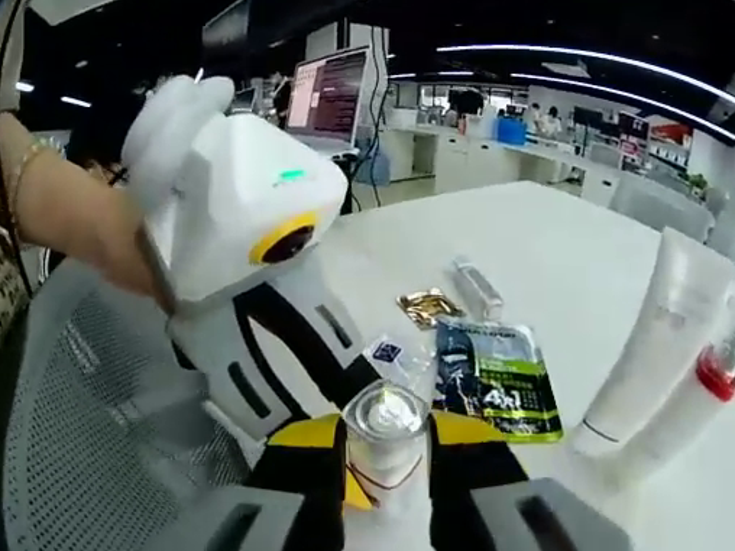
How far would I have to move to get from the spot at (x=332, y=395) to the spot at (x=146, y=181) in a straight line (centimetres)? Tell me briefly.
roughly 13.8 centimetres
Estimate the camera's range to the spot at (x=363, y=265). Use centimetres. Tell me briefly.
Around 45.8 centimetres.
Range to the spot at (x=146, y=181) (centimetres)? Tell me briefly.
7.5 centimetres, roughly.
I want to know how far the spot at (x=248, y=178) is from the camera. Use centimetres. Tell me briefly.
About 8.1 centimetres.
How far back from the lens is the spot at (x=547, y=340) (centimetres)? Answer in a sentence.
I'd say 29.8 centimetres.
